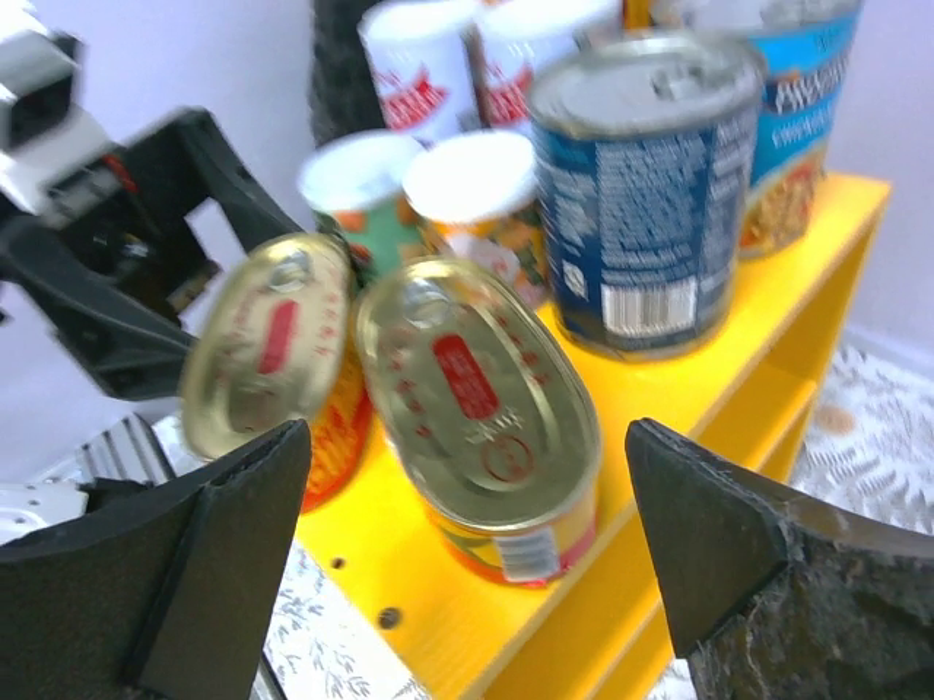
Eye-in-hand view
[request] If the white-lidded can located at column 413, row 40 stays put, which way does the blue can located at column 644, row 123 go to reach it, right or left?
[reply] left
[request] The blue can located at column 644, row 123 stays put; if you carried the lid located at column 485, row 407 there, would you move it right or left across the image?
[reply] right
[request] quick one: in the image, would the lid go down or up to get to the blue can located at column 644, row 123?
[reply] up
[request] From the camera's point of view, does the blue can located at column 644, row 123 need to move closer or farther to get to the white-lidded can located at column 413, row 40?
[reply] farther
